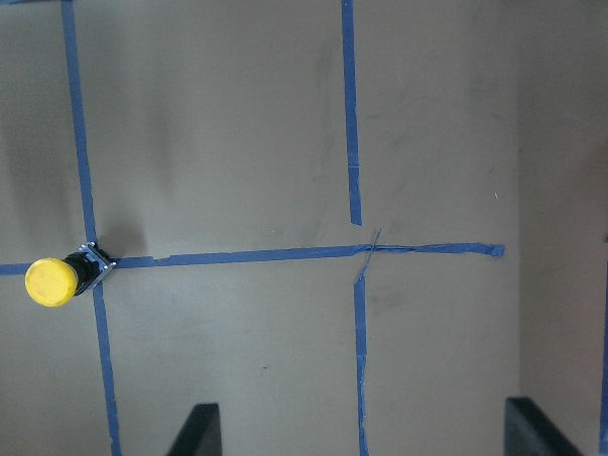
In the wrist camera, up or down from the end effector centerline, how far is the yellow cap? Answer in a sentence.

In the gripper's frame, the yellow cap sits relative to its pointing line, up or down, at 1.0 centimetres up.

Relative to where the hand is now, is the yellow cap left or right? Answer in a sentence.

To grasp the yellow cap, the jaws have to slide left.

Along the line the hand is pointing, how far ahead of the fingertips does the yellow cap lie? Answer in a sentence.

The approach-axis offset between the TCP and the yellow cap is 19.2 centimetres.

